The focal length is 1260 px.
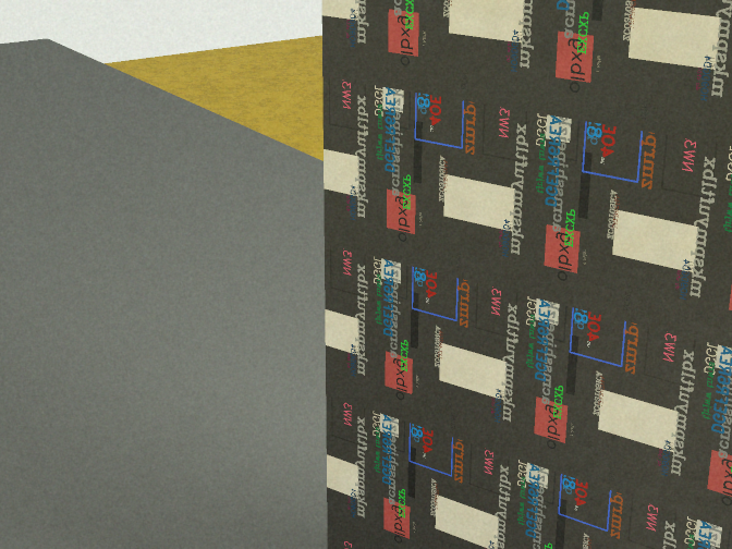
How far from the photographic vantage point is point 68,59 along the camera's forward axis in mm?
1556

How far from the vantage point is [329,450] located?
17.60 inches

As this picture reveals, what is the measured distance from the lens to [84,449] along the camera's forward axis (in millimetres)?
673

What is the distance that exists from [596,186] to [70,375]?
475 millimetres

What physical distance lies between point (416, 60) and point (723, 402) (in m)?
0.13

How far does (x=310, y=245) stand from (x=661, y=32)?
0.64 metres

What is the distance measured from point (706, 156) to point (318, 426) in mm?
400

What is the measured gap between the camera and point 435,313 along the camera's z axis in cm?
40.0

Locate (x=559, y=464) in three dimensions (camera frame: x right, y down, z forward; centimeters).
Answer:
(6.0, 5.9, 39.0)

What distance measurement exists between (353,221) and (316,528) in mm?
240

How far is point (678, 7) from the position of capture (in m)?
0.32

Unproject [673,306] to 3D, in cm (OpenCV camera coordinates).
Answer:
(8.6, 0.9, 35.1)

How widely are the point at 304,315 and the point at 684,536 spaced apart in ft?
1.60

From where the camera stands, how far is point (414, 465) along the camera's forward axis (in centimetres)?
42.6

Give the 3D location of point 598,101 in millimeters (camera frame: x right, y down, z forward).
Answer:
(64, -47, 345)

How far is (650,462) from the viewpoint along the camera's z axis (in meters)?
0.37

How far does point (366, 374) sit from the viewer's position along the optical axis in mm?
426

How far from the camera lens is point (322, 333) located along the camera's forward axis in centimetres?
81.0
